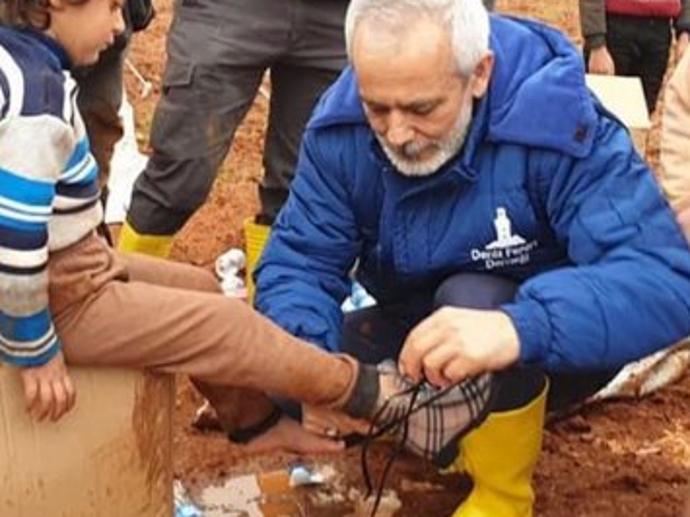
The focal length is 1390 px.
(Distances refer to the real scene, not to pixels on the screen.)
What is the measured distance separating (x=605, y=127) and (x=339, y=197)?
63cm

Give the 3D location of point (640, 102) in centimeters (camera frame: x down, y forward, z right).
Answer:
(-55, 492, 103)

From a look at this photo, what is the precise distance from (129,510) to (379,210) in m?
0.91

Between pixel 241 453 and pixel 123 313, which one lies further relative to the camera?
pixel 241 453

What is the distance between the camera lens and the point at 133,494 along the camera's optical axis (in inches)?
114

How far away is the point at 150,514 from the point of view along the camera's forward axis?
2936 millimetres

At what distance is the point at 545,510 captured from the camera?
3593 mm

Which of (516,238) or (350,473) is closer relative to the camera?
(516,238)

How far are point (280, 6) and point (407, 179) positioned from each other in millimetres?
1165

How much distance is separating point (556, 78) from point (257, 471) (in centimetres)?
140

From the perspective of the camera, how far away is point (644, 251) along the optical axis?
2.99m

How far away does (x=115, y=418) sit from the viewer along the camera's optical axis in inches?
111

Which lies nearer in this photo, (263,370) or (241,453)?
(263,370)

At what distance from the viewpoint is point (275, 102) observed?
4.36 meters

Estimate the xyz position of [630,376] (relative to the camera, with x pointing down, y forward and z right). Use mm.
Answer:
(349, 4196, 847)

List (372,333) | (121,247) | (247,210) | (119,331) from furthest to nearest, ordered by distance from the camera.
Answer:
(247,210) → (121,247) → (372,333) → (119,331)

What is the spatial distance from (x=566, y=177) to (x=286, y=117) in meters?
1.47

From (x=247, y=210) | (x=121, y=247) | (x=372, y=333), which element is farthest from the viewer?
(x=247, y=210)

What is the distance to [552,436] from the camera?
4005mm

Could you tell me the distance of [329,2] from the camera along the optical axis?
418 centimetres

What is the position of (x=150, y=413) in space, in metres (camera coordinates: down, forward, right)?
(0.32, 2.89, -0.40)

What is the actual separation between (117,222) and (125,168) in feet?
1.79

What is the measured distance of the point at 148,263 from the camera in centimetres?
314
